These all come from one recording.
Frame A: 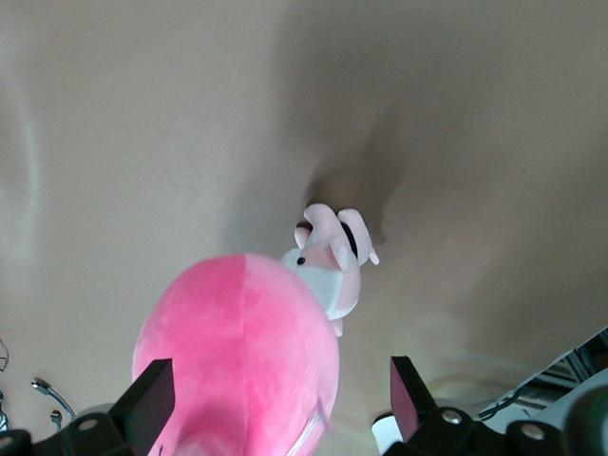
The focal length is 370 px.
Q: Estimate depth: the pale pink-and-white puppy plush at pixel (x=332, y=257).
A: 18.1 inches
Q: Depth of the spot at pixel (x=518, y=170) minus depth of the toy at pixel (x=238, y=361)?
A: 13.8 inches
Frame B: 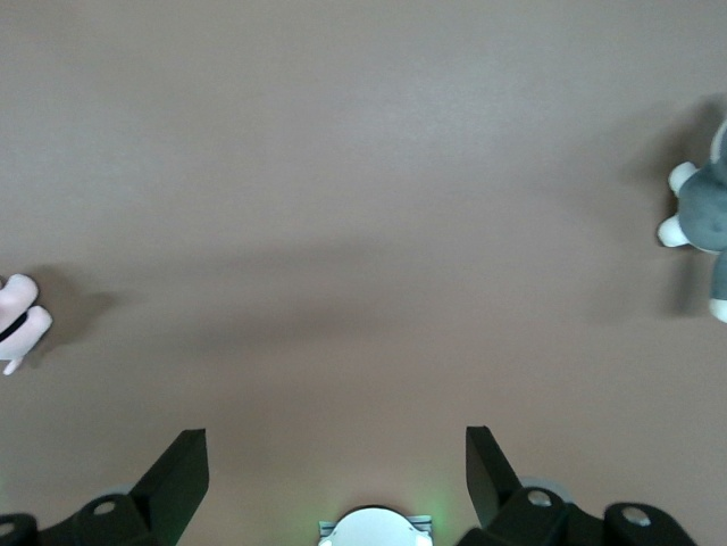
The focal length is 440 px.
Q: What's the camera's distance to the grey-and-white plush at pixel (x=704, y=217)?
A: 20.6 inches
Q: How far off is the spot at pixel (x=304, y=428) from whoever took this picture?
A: 26.9 inches
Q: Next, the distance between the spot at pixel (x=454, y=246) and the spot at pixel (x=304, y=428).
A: 14.2 inches
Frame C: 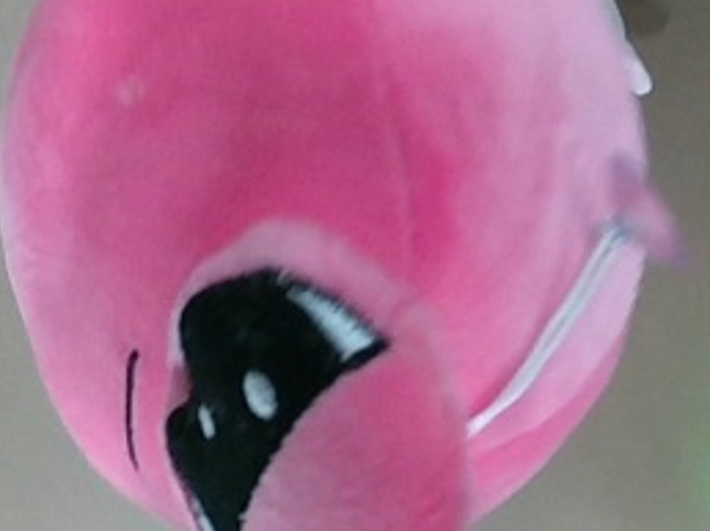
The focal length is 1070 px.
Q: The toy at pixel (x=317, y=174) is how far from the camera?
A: 7.9 inches
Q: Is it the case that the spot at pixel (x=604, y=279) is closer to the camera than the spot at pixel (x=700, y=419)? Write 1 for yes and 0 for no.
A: 1
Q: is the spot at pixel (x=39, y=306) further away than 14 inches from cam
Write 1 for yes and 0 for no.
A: 0
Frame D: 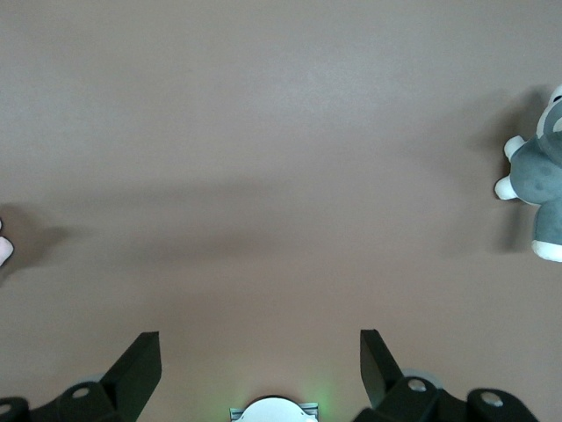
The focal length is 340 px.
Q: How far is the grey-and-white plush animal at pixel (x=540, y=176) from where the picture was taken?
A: 20.6 inches
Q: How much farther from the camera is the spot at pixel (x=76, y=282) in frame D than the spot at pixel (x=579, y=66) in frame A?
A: 7.5 inches
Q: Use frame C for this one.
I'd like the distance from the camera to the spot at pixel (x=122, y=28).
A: 8.8 inches
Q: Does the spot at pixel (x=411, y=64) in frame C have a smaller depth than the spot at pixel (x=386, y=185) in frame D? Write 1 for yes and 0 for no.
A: 1
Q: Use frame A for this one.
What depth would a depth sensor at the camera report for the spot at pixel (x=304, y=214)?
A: 22.3 inches
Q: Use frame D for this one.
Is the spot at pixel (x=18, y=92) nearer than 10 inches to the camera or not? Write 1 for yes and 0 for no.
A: 0
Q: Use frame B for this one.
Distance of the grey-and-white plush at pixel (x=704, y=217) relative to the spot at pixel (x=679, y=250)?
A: 3.5 inches
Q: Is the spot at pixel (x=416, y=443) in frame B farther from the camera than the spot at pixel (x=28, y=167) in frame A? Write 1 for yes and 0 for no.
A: 1
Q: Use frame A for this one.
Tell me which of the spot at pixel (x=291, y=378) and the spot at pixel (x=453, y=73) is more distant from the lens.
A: The spot at pixel (x=453, y=73)
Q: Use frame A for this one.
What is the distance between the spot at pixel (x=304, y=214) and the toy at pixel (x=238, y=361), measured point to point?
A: 15.7 inches
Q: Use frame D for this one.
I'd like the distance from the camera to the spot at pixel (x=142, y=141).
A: 22.8 inches
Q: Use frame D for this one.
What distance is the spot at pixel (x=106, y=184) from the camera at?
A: 23.4 inches
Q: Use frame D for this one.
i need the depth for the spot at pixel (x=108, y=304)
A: 25.5 inches
